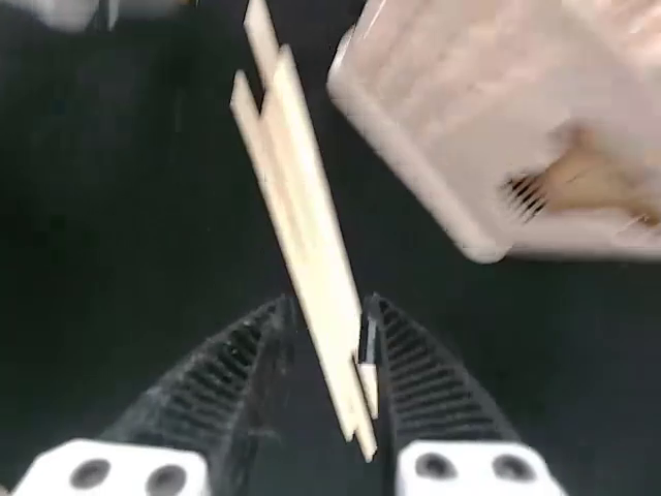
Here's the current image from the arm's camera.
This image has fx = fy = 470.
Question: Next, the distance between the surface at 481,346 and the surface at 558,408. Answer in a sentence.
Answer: The distance from the surface at 481,346 to the surface at 558,408 is 0.059 meters.

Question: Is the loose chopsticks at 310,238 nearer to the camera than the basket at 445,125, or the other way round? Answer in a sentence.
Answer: Measured from the camera, the closer of the basket at 445,125 and the loose chopsticks at 310,238 is the basket.

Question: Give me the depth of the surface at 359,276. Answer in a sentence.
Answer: In camera coordinates, the surface at 359,276 has a depth of 0.243 meters.

